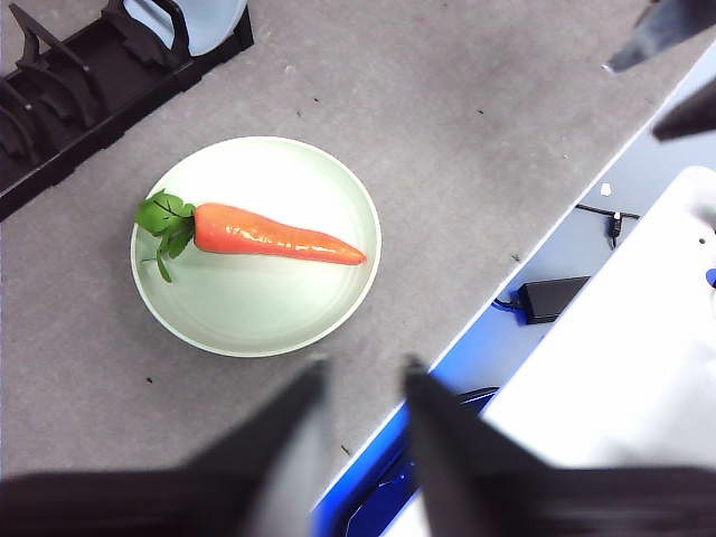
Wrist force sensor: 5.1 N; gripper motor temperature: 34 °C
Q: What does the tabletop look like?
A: It is a grey, speckled surface with a few small dark specks on it.
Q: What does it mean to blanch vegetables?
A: Boil briefly, then cool in ice water
Q: For the log: distance between the plate at (257,302) and the spot at pixel (521,401)? Report lengths in millimetres. A rough figure will do.
A: 221 mm.
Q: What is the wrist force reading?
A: The wrist force sensor reads 5.1 N.
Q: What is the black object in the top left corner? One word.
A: Rack
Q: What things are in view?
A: There is a carrot on a pale green plate, a black rack holding a light blue dish, a black adapter with cables, a white surface and parts of a gripper.
